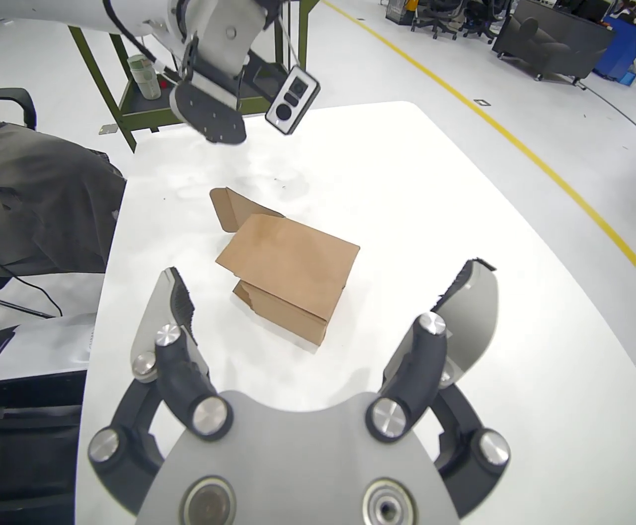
nearest to cam (the spot at pixel column 451, row 375|the spot at pixel column 518, row 204) = The spot at pixel column 451, row 375.
nearest to cam (the spot at pixel column 397, row 434|the spot at pixel column 296, row 239) = The spot at pixel column 397, row 434.
nearest to cam (the spot at pixel column 541, row 154|the spot at pixel column 49, row 282) = The spot at pixel column 49, row 282.
